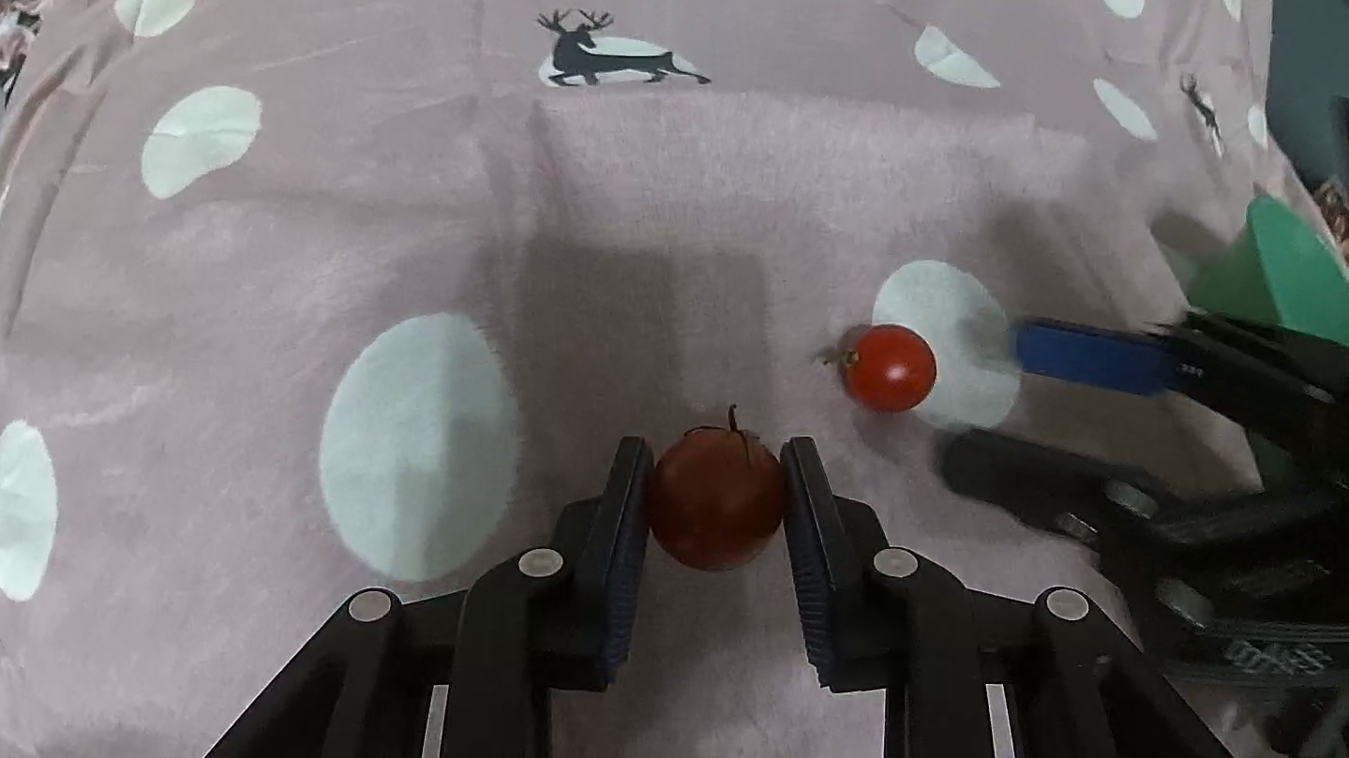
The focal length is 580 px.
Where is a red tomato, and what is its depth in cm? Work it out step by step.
Location: (891, 364)
Edge pixels: (858, 401), (921, 338)
Size in pixels = √((921 − 858)² + (401 − 338)²) = 89 px
Real size ≈ 2.8 cm
Depth = focal length × real size ÷ size in pixels = 580 × 2.8 ÷ 89 = 18.2 cm
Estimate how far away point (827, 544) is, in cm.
8.3
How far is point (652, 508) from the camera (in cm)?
10.7
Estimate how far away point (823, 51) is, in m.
0.28
